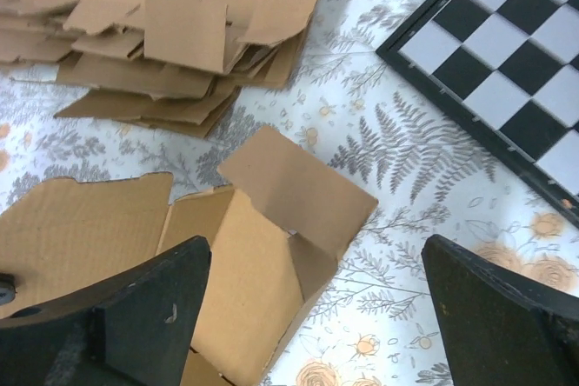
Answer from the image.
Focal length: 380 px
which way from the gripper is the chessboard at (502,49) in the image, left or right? right
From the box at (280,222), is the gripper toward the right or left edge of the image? right
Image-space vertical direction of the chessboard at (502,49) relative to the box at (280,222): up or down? up
